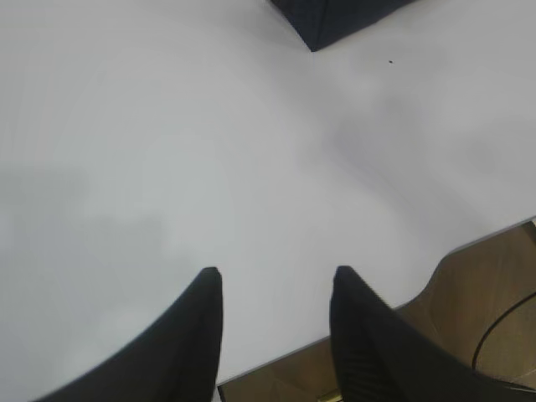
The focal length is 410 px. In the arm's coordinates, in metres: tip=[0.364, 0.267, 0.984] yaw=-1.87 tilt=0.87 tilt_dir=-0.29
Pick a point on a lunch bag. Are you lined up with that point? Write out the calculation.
Lunch bag: pixel (322, 21)
Where the gripper would land if lowered straight down: (275, 374)
Gap right in the image: about 0.053 m
Gap up in the image: about 0.352 m
Image right, in the arm's axes = (cos(yaw), sin(yaw)) = (cos(-1.87), sin(-1.87)) = (-0.295, -0.956)
Image up, in the arm's axes = (-sin(yaw), cos(yaw)) = (0.956, -0.295)
Move = gap right * image right + gap up * image up = 0.053 * (-0.295, -0.956) + 0.352 * (0.956, -0.295) = (0.321, -0.155) m
Target = tip + move = (0.364, 0.267) + (0.321, -0.155) = (0.685, 0.112) m
Distance to move = sqrt(0.321^2 + (-0.155)^2) = 0.356 m
Lined up (within 0.02 m)? 0.356 >= 0.02, so no
